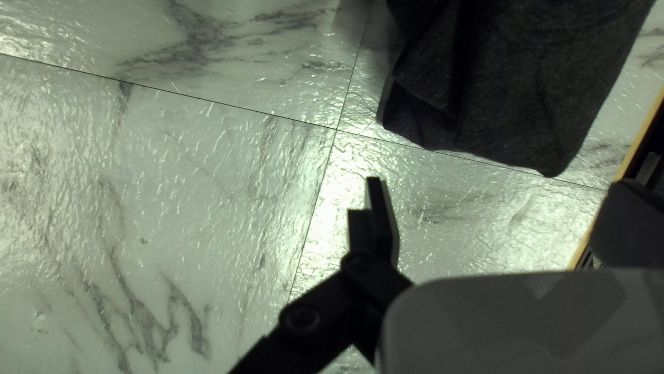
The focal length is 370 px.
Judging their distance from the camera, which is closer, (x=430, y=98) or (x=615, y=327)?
(x=615, y=327)

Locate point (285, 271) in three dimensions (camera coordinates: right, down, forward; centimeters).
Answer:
(-3.7, 5.9, 28.9)

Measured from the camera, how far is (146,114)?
215 millimetres

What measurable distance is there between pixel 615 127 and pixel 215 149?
365 mm

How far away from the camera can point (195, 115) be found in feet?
0.74

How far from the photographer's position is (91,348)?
0.848ft

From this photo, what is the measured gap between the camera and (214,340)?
0.29 m

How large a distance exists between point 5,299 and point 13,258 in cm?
3.0

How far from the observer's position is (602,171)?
0.37m

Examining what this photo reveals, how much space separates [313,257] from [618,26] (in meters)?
0.25

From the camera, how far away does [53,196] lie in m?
0.21

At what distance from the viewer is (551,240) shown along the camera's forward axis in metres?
0.38

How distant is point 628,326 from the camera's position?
0.216 feet

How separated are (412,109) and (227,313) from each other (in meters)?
0.20

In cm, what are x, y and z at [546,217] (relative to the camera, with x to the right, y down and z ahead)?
(21.1, 2.2, 36.9)

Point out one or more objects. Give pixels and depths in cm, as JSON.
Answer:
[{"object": "sweatshirt", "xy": [498, 88], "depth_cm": 21.9}]

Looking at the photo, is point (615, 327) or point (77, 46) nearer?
point (615, 327)

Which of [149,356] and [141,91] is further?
[149,356]
